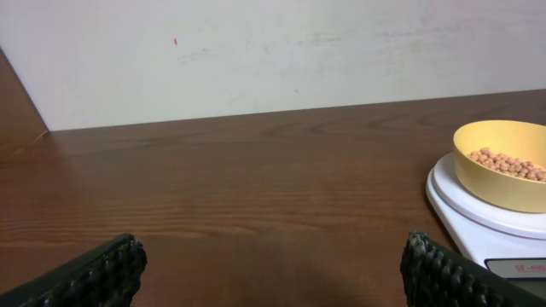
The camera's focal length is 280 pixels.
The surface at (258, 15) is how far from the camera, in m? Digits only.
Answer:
0.516
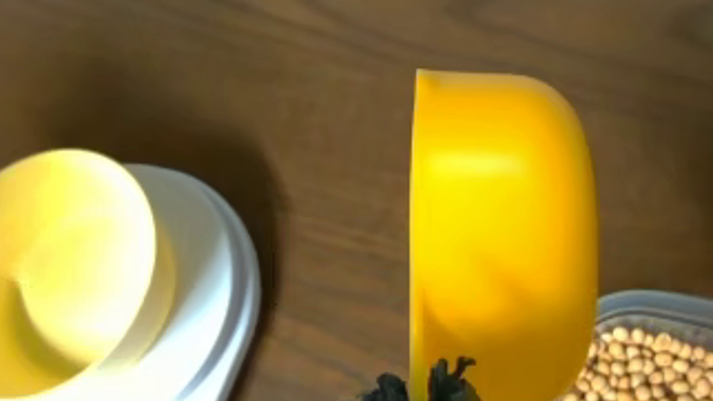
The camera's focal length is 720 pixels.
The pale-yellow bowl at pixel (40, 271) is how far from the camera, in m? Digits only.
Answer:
0.384
